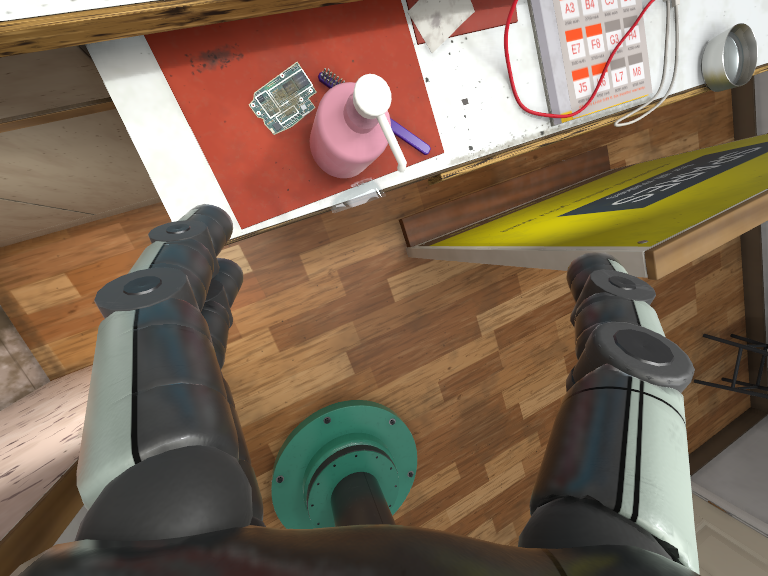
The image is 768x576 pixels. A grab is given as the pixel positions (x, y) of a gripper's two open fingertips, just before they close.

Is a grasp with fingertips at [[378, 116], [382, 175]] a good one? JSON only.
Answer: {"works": false, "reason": "finger_hits_object"}

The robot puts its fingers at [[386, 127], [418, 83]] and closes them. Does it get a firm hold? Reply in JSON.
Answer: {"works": false, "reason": "finger_hits_object"}

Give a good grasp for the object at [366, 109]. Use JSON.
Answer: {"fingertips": [[343, 149], [397, 92]]}

